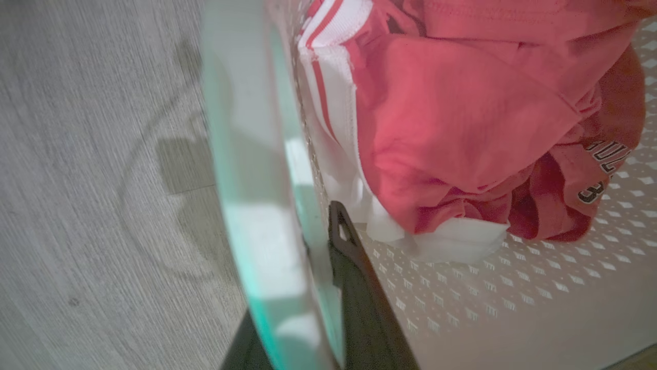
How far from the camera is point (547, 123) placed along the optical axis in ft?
0.489

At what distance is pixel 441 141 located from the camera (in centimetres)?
15.8

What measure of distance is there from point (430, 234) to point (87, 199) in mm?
285

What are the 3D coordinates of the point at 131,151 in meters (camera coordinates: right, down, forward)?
(-0.162, -0.022, 0.204)

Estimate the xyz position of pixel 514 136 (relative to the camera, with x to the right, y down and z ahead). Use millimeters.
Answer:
(116, -26, 154)

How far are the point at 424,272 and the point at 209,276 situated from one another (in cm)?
19.6

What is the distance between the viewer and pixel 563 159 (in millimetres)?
189

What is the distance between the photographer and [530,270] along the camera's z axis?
17.7cm

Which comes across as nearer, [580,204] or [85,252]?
[580,204]

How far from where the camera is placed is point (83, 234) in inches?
8.46

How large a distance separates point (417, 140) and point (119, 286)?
0.963 ft

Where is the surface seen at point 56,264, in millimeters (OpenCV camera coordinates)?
(-250, 79, 218)

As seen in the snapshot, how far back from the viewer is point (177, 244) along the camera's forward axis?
0.231 m

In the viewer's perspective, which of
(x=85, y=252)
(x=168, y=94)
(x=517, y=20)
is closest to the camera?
(x=517, y=20)

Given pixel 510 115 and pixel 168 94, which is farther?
pixel 168 94

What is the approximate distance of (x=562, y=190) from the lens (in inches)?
7.44

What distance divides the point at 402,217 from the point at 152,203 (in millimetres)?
210

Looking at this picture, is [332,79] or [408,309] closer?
[332,79]

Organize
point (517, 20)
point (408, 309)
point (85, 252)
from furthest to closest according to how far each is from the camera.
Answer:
point (85, 252), point (408, 309), point (517, 20)

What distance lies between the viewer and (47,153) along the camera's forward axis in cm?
19.4

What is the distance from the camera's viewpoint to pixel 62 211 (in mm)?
207

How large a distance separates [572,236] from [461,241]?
92mm

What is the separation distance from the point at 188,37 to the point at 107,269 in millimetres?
219
